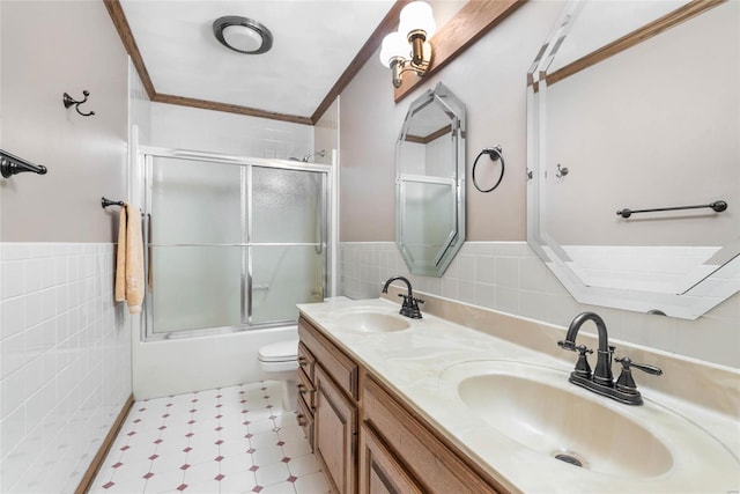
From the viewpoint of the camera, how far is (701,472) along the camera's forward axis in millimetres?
482

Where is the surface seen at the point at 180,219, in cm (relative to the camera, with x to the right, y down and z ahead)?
(-150, -22, 253)

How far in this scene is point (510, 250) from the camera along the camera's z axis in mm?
1143

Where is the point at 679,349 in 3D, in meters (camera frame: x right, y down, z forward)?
(0.69, 0.23, 0.71)

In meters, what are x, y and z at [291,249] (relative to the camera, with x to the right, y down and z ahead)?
(-0.69, 0.02, 2.84)

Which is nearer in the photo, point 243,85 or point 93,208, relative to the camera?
point 93,208

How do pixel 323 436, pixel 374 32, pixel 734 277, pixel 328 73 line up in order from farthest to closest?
pixel 328 73
pixel 374 32
pixel 323 436
pixel 734 277

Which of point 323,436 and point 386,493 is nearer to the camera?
point 386,493

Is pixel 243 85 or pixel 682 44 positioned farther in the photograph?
pixel 243 85

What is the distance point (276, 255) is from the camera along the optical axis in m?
2.78

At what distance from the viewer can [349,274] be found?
8.38ft

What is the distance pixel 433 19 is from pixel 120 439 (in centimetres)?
277

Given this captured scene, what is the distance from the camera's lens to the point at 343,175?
2.71 meters

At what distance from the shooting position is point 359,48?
7.20 ft

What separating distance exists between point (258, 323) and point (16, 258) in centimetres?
183

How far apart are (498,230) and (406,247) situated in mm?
643

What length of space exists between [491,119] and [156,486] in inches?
84.8

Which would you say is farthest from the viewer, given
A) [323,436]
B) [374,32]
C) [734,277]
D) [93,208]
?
[374,32]

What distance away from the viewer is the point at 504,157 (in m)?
1.18

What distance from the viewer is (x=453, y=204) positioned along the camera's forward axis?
4.61ft

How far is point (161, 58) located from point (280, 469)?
109 inches

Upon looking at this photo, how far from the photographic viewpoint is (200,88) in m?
2.77

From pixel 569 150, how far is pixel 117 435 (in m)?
2.62
